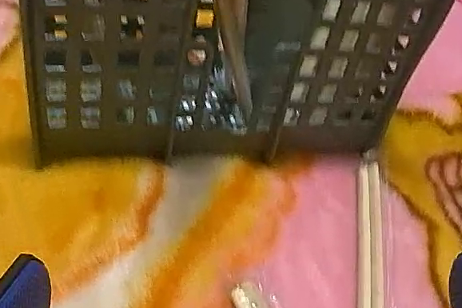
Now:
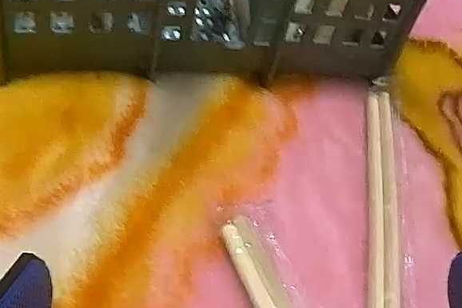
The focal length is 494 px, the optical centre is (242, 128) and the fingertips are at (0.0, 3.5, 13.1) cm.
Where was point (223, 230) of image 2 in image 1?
[233, 293]
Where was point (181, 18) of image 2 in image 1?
[192, 111]
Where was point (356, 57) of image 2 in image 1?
[348, 133]
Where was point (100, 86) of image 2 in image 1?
[124, 170]
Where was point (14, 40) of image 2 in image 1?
[49, 132]
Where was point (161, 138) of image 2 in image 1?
[178, 216]
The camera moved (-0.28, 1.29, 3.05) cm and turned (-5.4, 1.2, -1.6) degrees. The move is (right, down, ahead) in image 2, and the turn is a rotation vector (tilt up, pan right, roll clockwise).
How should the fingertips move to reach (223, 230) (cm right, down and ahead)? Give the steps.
In image 1: (233, 293)
Lens distortion: too large to triangulate
Estimated depth ≈ 15.1 cm
Right of the camera = (x - centre x) · depth / focal length = (223 - 242) · 15.1 / 494 = -0.6 cm
Down from the camera = (y - centre y) · depth / focal length = (230 - 128) · 15.1 / 494 = 3.1 cm
Offset = (right, down, depth) - fingertips = (-0.6, 3.1, 15.1) - (0.0, 3.5, 13.1) = (-0.6, -0.4, 2.0) cm
Between the fingers? no
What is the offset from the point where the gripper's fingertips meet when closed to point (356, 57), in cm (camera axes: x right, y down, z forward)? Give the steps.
In image 1: (348, 133)
Lens distortion: too large to triangulate
Estimated depth ≈ 21.7 cm
Right of the camera ≈ 5.2 cm
Down from the camera ≈ -3.2 cm
Offset = (right, down, depth) - fingertips = (5.2, -3.2, 21.7) - (0.0, 3.5, 13.1) = (5.2, -6.7, 8.6) cm
Between the fingers? no
